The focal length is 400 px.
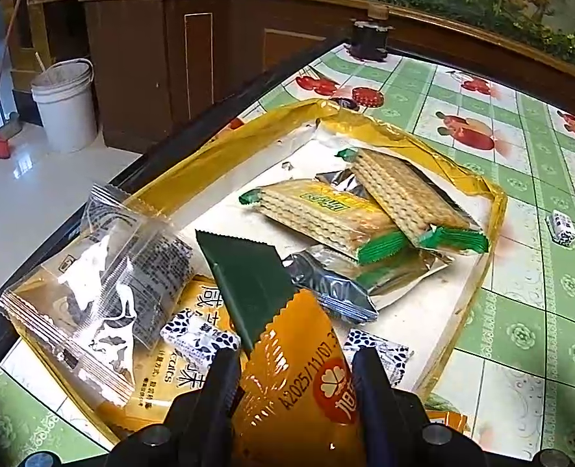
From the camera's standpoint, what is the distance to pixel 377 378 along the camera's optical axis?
0.099 m

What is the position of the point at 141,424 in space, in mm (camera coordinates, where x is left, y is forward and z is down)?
(65, 154, 83)

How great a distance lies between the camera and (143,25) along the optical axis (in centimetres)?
125.9

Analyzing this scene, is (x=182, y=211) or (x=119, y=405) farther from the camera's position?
(x=182, y=211)

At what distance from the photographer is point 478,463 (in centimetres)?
6.2

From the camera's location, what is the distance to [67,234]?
0.831 feet

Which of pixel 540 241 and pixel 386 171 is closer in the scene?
pixel 386 171

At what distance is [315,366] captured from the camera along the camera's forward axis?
0.097 metres

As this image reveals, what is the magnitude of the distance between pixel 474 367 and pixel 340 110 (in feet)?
0.750

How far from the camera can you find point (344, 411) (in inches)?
3.65

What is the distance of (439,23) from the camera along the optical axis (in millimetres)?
1053

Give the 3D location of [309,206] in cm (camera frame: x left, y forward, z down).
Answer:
(-1.3, 23.6, -1.6)

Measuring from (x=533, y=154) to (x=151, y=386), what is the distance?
0.462 meters

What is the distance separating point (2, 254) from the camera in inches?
47.67

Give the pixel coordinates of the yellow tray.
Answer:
(471,278)

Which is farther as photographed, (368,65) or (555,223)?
(368,65)

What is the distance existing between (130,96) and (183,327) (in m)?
1.572

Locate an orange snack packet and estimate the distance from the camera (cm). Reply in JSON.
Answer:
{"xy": [308, 414], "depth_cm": 8.9}

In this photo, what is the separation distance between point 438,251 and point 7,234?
1589 mm
